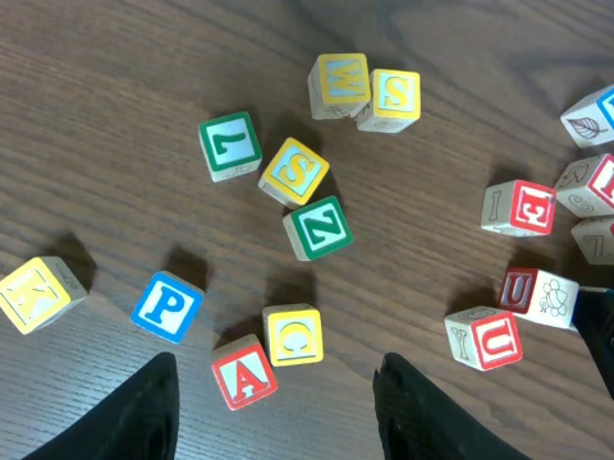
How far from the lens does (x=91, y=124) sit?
0.25 m

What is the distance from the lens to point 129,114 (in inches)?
9.89

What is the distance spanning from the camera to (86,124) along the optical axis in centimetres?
24.5

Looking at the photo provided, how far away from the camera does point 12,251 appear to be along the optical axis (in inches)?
9.09

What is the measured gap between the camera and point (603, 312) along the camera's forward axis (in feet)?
0.85

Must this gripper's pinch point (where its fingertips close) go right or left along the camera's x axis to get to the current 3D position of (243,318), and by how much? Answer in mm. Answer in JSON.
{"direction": "left", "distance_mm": 31}

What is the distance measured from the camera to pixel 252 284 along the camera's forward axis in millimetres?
260

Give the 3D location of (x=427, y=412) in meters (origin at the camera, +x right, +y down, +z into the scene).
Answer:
(0.020, 0.030, 0.070)

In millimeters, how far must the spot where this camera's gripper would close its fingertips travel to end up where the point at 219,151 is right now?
163

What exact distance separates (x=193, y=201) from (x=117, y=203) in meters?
0.05

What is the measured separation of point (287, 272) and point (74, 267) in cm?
12.9

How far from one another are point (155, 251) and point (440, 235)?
0.19 m

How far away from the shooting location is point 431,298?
28.6 cm

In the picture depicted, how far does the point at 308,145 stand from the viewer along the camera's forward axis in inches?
10.81

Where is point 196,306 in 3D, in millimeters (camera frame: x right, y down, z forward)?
(-61, 42, 223)

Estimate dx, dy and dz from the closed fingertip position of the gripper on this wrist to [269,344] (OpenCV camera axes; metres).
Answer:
(-0.013, 0.030, 0.136)

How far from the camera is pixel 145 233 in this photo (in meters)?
0.25

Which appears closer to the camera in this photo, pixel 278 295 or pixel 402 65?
pixel 278 295

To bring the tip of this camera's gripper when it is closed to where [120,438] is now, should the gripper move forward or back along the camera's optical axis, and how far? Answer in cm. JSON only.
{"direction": "back", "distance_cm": 3.1}

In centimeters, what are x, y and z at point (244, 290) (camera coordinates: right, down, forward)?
(-3.9, 3.8, 25.9)

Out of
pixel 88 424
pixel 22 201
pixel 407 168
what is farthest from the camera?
pixel 407 168

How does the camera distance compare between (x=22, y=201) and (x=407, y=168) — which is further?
(x=407, y=168)

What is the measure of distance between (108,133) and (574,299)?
310 millimetres

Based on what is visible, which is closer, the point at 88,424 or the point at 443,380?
the point at 88,424

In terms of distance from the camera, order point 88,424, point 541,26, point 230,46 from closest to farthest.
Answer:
1. point 88,424
2. point 230,46
3. point 541,26

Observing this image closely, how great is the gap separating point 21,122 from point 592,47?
40.4 cm

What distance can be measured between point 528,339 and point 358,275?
130 mm
